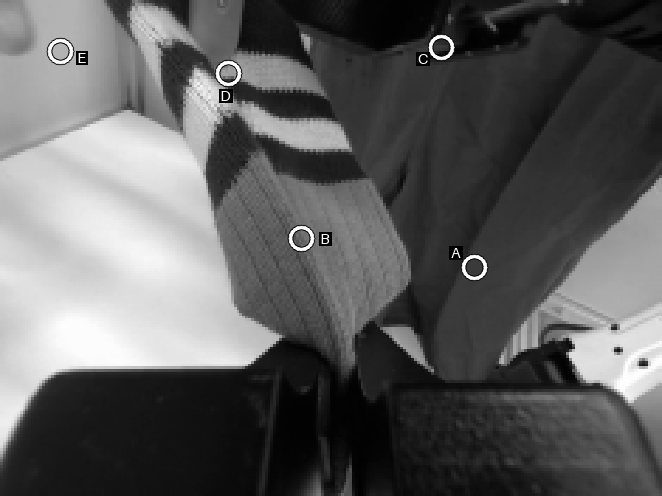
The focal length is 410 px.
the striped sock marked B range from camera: 3 inches
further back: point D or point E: point E
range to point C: 5 inches
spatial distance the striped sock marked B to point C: 3 inches
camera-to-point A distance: 16 inches
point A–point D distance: 14 inches
